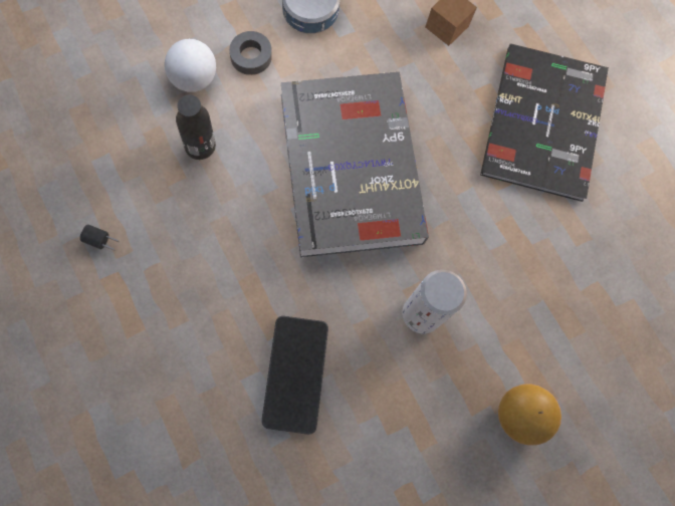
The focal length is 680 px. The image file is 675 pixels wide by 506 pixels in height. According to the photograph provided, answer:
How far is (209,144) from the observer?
0.918 m

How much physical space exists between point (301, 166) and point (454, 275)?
268mm

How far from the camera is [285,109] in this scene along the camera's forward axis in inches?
37.08

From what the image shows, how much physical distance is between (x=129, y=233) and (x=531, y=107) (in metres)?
0.597

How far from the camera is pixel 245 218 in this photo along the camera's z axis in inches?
36.50

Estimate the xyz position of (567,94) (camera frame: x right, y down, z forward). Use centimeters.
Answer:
(33.1, -22.9, 100.4)

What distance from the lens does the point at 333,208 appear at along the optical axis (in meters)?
0.906

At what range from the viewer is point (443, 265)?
0.929 m

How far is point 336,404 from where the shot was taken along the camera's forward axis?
86.5 centimetres

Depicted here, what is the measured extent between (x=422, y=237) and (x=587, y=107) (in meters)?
0.325

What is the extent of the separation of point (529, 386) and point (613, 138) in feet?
1.312

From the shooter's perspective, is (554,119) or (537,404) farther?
(554,119)

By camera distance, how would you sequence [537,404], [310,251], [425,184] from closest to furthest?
[537,404] < [310,251] < [425,184]

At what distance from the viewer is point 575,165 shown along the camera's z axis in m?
0.972

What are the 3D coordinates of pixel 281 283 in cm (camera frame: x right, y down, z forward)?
(-7.5, 4.1, 90.5)

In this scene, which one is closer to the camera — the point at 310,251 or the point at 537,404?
the point at 537,404

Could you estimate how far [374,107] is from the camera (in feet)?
3.125
